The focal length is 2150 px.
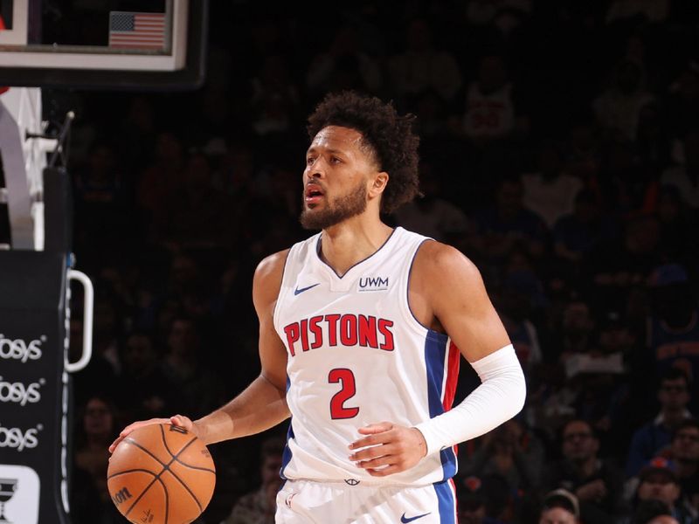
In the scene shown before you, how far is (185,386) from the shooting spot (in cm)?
1298

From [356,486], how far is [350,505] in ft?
0.20

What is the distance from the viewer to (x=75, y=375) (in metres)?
13.3

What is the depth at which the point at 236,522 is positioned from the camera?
11812 mm

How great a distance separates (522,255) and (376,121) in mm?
7670

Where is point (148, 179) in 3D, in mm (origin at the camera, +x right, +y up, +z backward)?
(-1464, 603, -15687)

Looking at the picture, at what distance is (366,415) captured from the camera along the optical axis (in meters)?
6.17

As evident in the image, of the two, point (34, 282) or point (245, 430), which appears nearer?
point (245, 430)

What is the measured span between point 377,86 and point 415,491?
36.1ft

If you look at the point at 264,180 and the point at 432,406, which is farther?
the point at 264,180

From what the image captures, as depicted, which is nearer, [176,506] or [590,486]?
[176,506]

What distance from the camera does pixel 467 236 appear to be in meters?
14.9

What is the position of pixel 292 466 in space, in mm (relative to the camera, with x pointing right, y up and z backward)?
(-169, -606, -6355)

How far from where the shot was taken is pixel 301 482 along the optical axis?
6.30 metres

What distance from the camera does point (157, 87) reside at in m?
6.80

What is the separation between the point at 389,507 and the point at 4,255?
3.84 metres

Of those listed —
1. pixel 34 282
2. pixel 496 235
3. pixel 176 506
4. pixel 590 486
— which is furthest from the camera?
pixel 496 235

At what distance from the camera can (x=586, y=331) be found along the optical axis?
13.7 m

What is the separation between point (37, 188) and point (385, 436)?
531 cm

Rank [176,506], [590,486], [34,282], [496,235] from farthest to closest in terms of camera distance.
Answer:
1. [496,235]
2. [590,486]
3. [34,282]
4. [176,506]

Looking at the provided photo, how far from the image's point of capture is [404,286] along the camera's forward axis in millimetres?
6414

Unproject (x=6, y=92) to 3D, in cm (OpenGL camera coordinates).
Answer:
(-149, 74, -933)

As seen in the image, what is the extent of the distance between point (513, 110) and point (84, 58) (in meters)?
10.1
